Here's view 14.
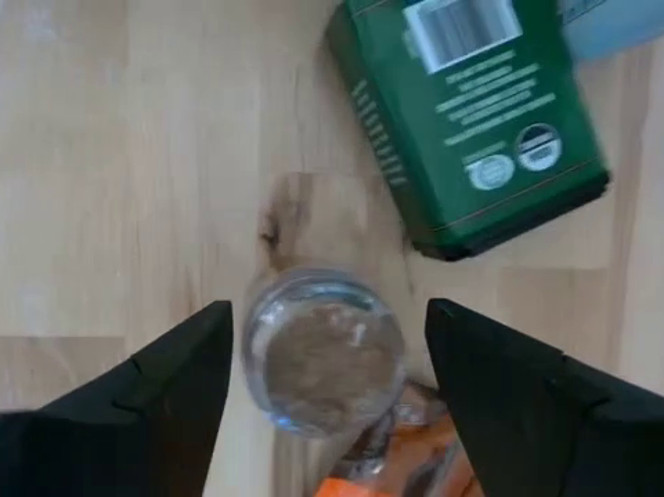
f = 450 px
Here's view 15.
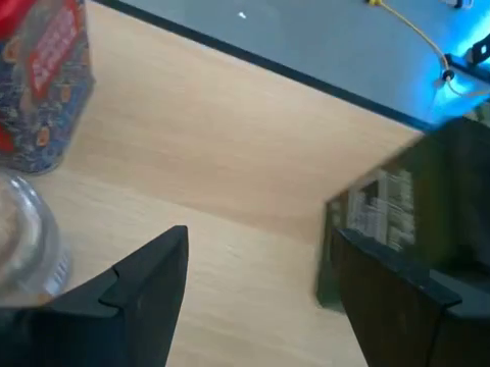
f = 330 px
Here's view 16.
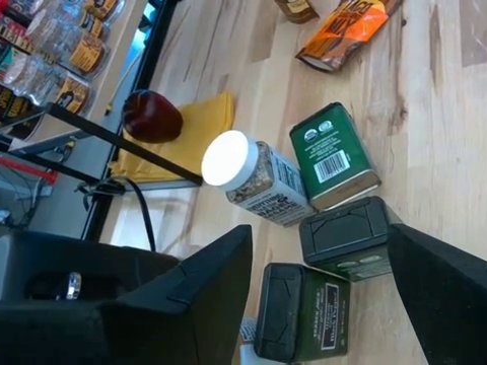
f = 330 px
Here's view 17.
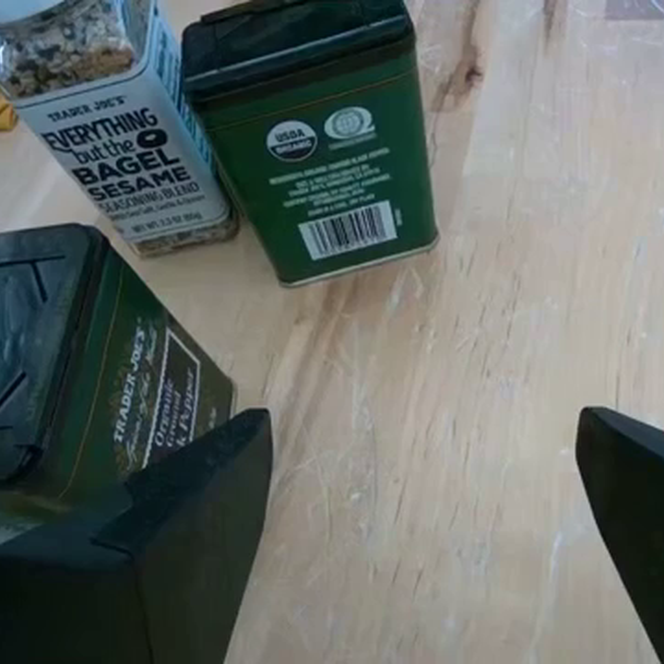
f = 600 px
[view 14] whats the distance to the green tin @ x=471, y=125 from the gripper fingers Approx. 2.7 inches
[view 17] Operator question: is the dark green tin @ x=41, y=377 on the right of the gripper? No
